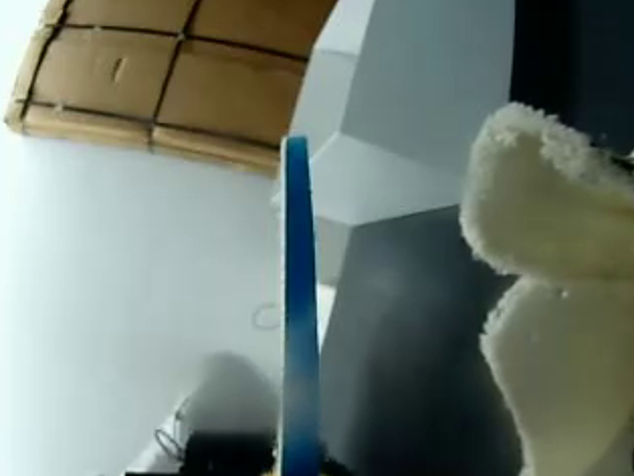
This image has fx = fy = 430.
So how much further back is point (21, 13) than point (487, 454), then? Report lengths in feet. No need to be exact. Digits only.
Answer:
4
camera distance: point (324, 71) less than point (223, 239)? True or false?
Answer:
True
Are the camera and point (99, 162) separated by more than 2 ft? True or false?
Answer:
True
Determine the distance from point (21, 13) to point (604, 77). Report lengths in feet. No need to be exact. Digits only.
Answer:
7
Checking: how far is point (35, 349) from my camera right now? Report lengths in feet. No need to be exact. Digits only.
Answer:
4
